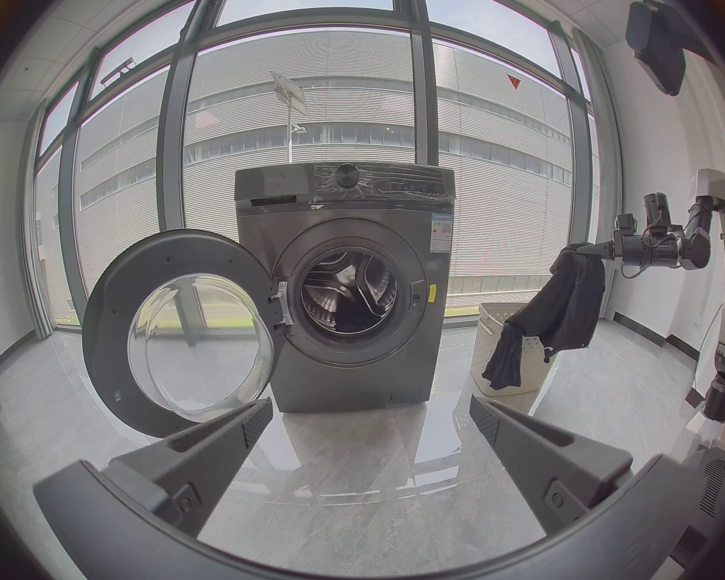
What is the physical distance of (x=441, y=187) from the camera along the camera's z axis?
1.673 feet

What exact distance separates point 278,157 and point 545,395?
179.3 cm

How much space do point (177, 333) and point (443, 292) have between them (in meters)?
0.659

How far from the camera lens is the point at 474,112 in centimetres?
97.2

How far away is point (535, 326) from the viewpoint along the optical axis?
0.613m

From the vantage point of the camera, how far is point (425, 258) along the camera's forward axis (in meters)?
0.573

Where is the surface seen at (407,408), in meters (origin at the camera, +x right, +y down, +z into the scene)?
(0.176, 0.468, 0.752)

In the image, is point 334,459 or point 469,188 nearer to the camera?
point 334,459

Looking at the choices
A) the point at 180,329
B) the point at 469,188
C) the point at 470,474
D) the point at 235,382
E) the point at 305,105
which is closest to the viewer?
the point at 180,329

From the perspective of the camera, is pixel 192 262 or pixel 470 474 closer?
pixel 192 262

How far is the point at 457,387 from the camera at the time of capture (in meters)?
0.842

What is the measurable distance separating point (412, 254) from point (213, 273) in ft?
1.584

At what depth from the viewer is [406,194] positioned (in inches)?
19.77

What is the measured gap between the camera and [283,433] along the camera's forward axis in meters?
0.631

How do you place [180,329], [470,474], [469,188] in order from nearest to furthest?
1. [180,329]
2. [470,474]
3. [469,188]

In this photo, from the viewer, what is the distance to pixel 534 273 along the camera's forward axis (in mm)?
1399

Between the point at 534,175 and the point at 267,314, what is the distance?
183.5 centimetres

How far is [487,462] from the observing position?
489mm

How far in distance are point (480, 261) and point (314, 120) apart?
133.8 centimetres

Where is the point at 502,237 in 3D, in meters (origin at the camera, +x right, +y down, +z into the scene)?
(0.963, -0.370, 1.267)

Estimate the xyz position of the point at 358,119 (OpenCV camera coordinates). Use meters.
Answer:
(-0.027, -0.939, 0.971)

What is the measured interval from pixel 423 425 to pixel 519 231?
142.0 cm

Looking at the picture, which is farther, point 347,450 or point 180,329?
point 347,450
